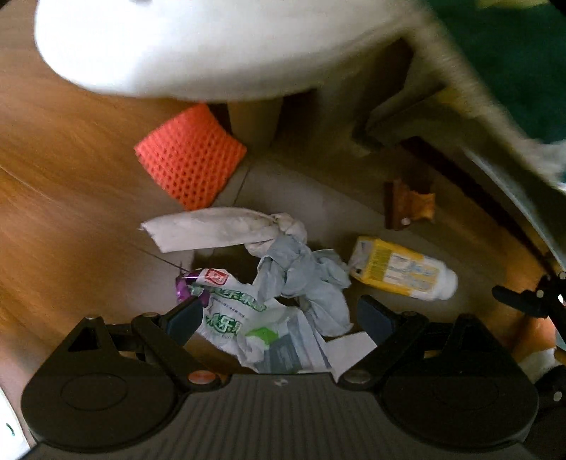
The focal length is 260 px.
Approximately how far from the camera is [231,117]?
0.223 metres

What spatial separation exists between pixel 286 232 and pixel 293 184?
5.2 centimetres

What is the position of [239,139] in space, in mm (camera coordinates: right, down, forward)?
(-40, -92, 246)

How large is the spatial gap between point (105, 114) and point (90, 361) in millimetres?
280

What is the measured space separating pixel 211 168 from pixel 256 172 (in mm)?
44

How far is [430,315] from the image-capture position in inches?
12.05

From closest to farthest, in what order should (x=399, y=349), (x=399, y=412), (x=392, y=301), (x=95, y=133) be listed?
(x=399, y=412), (x=399, y=349), (x=95, y=133), (x=392, y=301)

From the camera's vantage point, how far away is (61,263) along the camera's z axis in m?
0.240

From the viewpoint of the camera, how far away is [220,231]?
229 millimetres

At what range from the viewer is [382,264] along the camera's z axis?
252mm

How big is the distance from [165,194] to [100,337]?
0.670ft

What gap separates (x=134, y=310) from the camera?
10.24 inches

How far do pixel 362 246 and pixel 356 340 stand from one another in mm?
120

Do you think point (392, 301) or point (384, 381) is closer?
point (384, 381)

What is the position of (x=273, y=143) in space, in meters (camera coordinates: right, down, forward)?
(-0.007, -0.090, 0.254)

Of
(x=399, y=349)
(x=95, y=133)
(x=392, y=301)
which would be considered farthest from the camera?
(x=392, y=301)

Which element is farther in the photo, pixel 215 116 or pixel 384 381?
pixel 215 116

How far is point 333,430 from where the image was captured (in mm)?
40

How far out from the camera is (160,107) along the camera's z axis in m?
0.233

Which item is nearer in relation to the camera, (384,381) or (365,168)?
(384,381)

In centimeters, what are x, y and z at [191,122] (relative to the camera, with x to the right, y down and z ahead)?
(-8.6, -10.7, 22.9)

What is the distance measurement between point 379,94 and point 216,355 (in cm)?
35.4

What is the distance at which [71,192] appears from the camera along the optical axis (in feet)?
0.761
